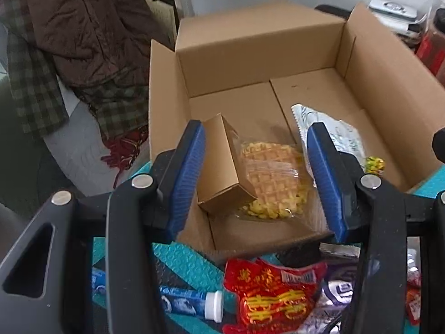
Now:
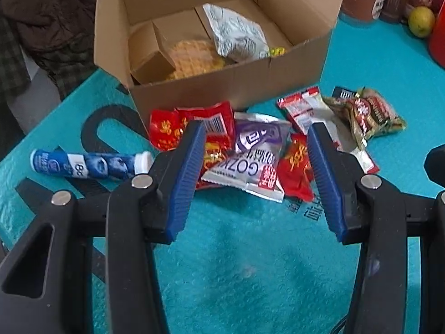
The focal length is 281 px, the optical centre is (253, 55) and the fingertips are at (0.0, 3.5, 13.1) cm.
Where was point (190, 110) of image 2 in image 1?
[278, 267]
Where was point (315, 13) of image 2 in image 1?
[419, 117]
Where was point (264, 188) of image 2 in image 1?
out of view
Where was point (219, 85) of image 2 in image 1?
[311, 231]
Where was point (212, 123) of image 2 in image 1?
[302, 278]
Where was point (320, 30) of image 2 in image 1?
[423, 138]
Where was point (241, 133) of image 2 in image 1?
[330, 280]
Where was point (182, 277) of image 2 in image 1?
out of view
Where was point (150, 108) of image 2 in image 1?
[227, 256]
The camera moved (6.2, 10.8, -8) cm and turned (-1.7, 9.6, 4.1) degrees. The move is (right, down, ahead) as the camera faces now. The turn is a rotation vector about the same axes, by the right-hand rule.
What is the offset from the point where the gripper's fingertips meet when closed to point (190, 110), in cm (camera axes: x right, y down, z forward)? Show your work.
Same point in image 1: (278, 267)
Lens distortion: too large to triangulate
Depth by eye: about 26.5 cm
Right of the camera: about -6.1 cm
Down from the camera: about 5.4 cm
Offset = (right, down, depth) - fingertips = (-6.1, 5.4, 26.5) - (0.0, 3.5, 13.1) = (-6.1, 1.9, 13.4) cm
Between the fingers? no
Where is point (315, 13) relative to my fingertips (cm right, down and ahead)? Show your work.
Same point in image 1: (419, 117)
Lens distortion: too large to triangulate
Depth by eye: about 34.4 cm
Right of the camera: about 7.8 cm
Down from the camera: about -5.2 cm
Offset = (right, down, depth) - fingertips = (7.8, -5.2, 34.4) - (0.0, 3.5, 13.1) = (7.8, -8.7, 21.3) cm
Between the fingers? no
